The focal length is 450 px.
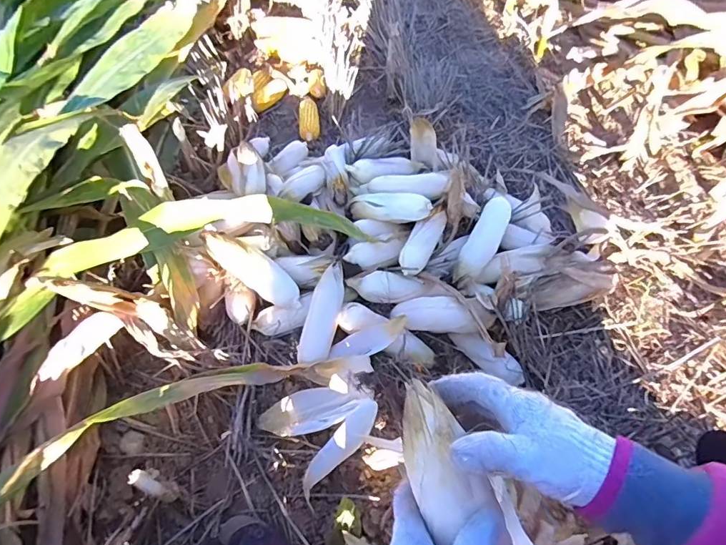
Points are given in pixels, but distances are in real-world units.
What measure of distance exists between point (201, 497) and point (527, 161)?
41.42 inches

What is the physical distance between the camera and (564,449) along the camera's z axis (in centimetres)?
31.5

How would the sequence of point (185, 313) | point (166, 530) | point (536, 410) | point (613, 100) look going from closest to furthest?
1. point (536, 410)
2. point (166, 530)
3. point (185, 313)
4. point (613, 100)

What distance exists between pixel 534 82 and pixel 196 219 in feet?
3.430

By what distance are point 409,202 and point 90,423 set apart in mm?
700

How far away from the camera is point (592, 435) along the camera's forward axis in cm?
31.8

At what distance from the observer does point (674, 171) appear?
113.7cm

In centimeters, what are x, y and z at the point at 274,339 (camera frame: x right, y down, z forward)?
(-17.6, 13.2, 88.5)

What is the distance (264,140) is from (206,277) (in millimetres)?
456

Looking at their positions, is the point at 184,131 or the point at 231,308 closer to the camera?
the point at 231,308

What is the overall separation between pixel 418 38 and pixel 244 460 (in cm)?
141.7

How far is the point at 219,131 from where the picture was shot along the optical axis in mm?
1020

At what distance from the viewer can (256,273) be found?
88.4 centimetres

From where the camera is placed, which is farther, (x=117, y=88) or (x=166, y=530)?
(x=117, y=88)

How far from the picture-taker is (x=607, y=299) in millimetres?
931

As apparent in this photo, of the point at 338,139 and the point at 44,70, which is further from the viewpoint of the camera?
the point at 338,139

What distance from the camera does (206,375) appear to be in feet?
2.573

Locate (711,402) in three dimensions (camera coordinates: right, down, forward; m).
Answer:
(0.616, 0.229, 0.796)

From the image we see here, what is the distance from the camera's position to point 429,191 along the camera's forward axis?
38.72 inches

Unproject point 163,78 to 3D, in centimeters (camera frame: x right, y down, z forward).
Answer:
(-51.5, -50.2, 115.7)

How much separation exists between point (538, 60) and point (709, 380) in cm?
108.0

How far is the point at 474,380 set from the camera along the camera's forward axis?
37.6cm

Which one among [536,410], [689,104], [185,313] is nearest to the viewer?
[536,410]
